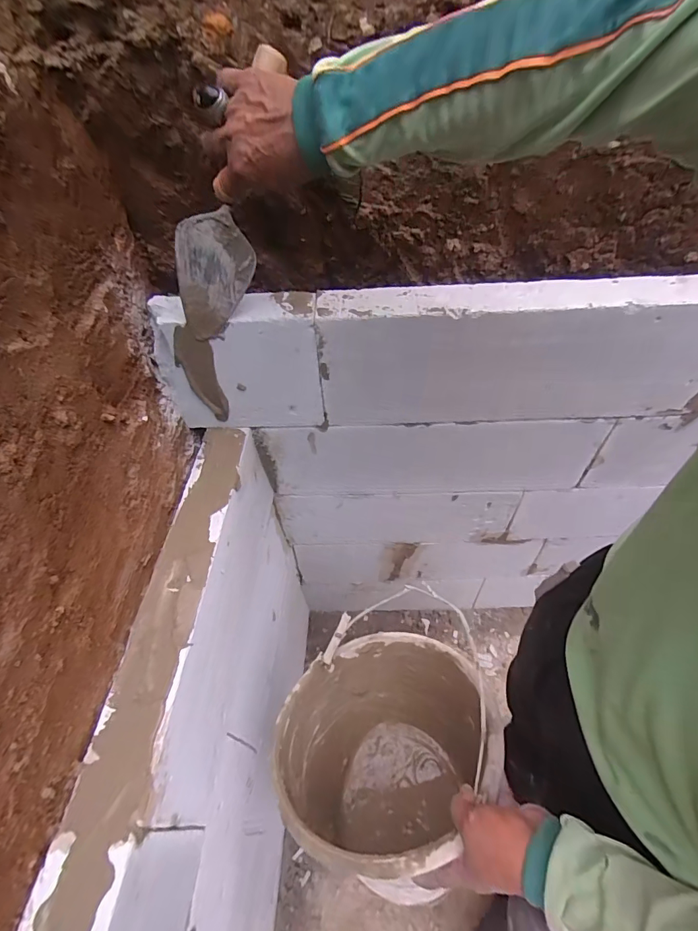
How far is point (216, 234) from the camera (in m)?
0.446
